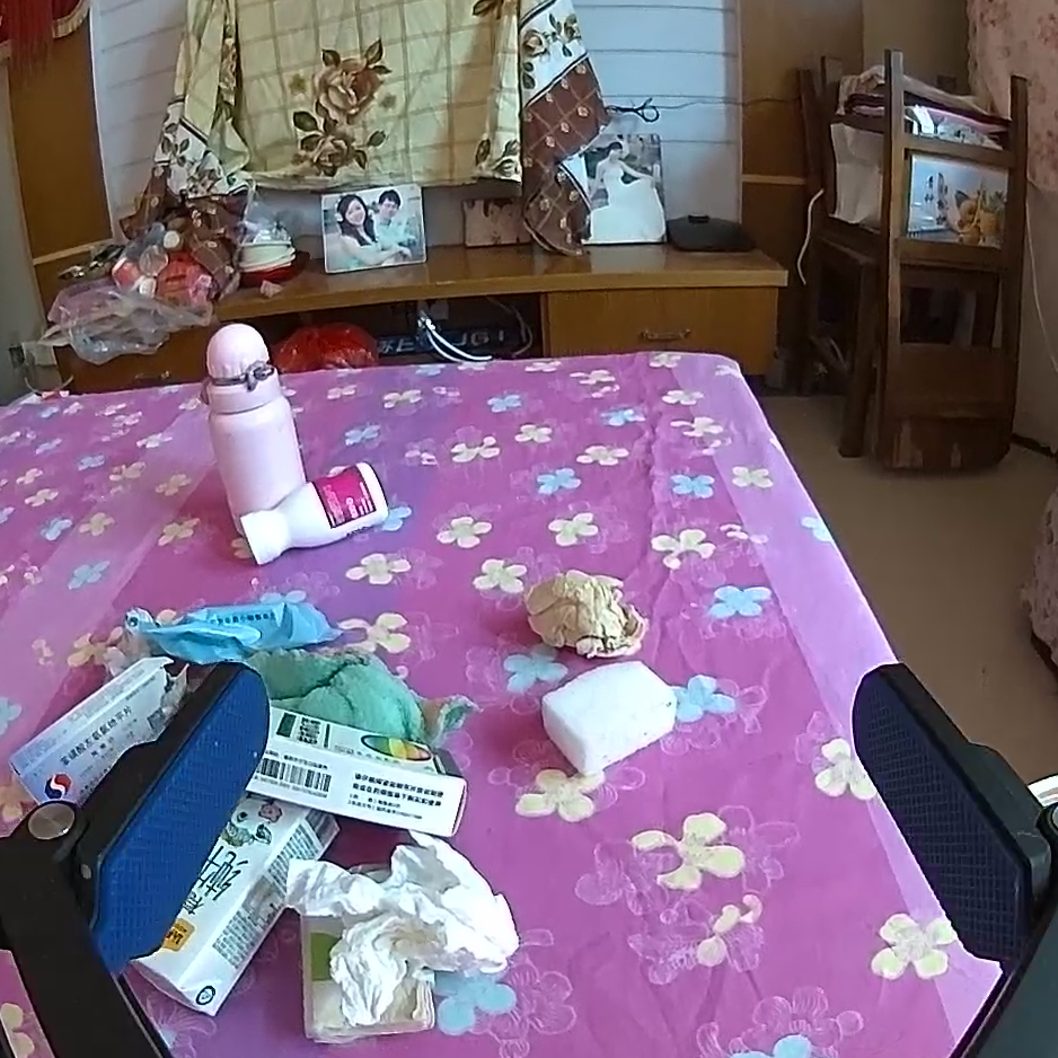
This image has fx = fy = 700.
in the photo, does the tissue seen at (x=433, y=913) have to go down or up to get to the white block seen at (x=609, y=714)?
up
Seen from the wrist camera, is moving the tissue toward the white block seen at (x=609, y=714) a move to the right or to the left?
right
left or right: which way does the barcode box seen at (x=320, y=765) go to reach the white block seen at (x=609, y=714)?
right
Looking at the gripper camera image, is the white block seen at (x=609, y=714) narrower than 10 cm?
yes
So to get the white block seen at (x=609, y=714) to the tissue, are we moving it closer to the camera or farther from the camera?
closer
